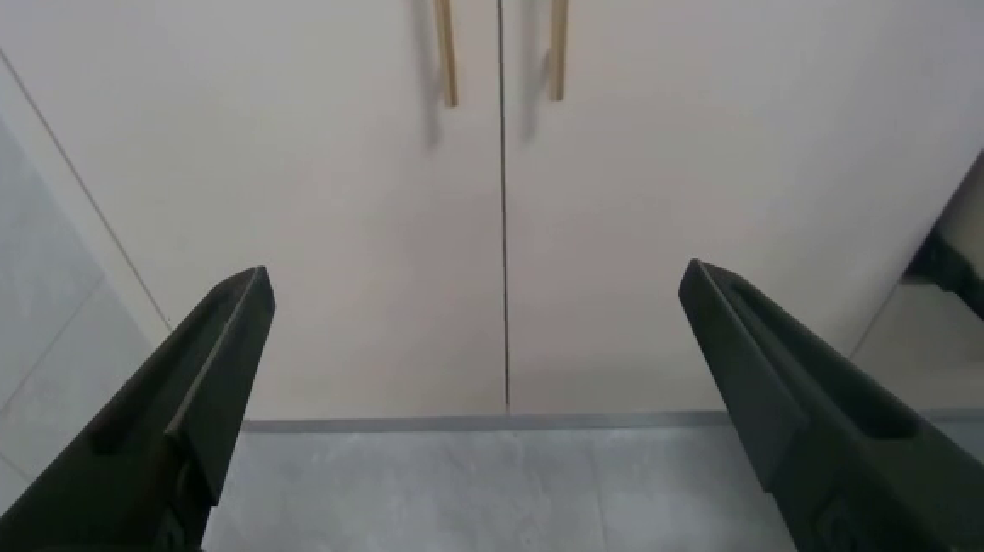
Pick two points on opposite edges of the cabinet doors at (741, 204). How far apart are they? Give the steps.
Physical size: about 40.5 cm
Endpoints: (508, 204), (944, 204)
Size in the image = 944 - 508 = 436 px
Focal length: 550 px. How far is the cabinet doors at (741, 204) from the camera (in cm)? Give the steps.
Depth = focal length * physical size / size in the image = 550 * 40.5 / 436 = 51.1 cm
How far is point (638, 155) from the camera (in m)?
0.487
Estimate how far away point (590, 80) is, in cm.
44.3
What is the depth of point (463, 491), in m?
0.836
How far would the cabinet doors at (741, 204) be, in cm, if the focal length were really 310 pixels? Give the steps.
Depth = focal length * physical size / size in the image = 310 * 40.5 / 436 = 28.8 cm
